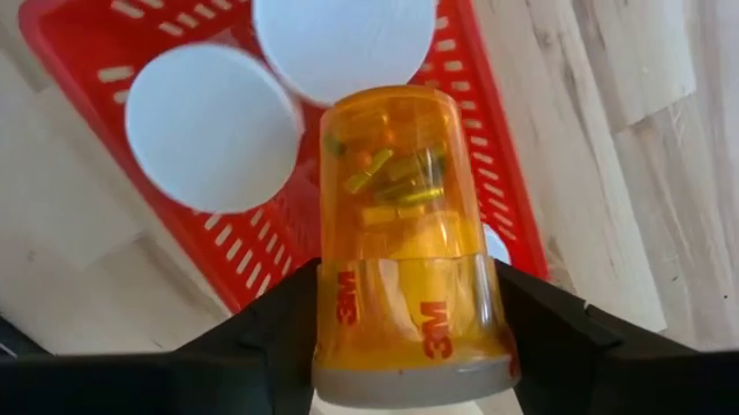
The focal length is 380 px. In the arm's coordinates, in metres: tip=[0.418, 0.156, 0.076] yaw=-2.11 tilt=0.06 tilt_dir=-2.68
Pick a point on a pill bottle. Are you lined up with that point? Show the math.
Pill bottle: at (403, 254)
Where the gripper would land: (412, 272)
Error right in the image ≈ -0.007 m
Error up in the image ≈ 0.021 m
Image right, in the arm's axes = (cos(yaw), sin(yaw)) = (cos(-2.11), sin(-2.11)) = (-0.513, -0.858)
Image up, in the arm's axes = (-sin(yaw), cos(yaw)) = (0.858, -0.513)
Move = error right × image right + error up × image up = -0.007 × (-0.513, -0.858) + 0.021 × (0.858, -0.513) = (0.022, -0.005) m
New position = tip + move = (0.418, 0.156) + (0.022, -0.005) = (0.440, 0.151) m
Length of the move = √(0.022² + (-0.005)²) = 0.023 m
Lined up (within 0.02 m)? 0.023 ≥ 0.02, so no
